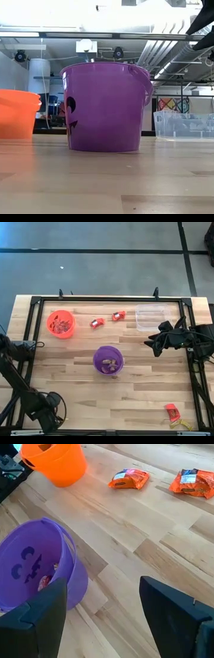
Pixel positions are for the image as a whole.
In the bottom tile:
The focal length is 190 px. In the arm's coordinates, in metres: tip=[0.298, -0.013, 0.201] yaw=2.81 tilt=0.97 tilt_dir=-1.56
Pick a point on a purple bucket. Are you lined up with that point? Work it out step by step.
Purple bucket: at (35, 572)
Where the gripper would land if lowered vertically: (163, 633)
Gap right in the picture ≈ -0.220 m
Gap up in the picture ≈ 0.123 m
Picture right, in the arm's axes = (cos(yaw), sin(yaw)) = (cos(2.81), sin(2.81)) = (-0.946, 0.326)
Picture up, in the arm's axes = (-sin(yaw), cos(yaw)) = (-0.326, -0.946)
Move = gap right * picture right + gap up * picture up = -0.220 * (-0.946, 0.326) + 0.123 * (-0.326, -0.946) = (0.168, -0.188) m
Goal = tip + move = (0.298, -0.013) + (0.168, -0.188) = (0.466, -0.201) m
Length of the move = sqrt(0.168^2 + (-0.188)^2) = 0.252 m
Lined up (within 0.02 m)? 0.252 >= 0.02, so no
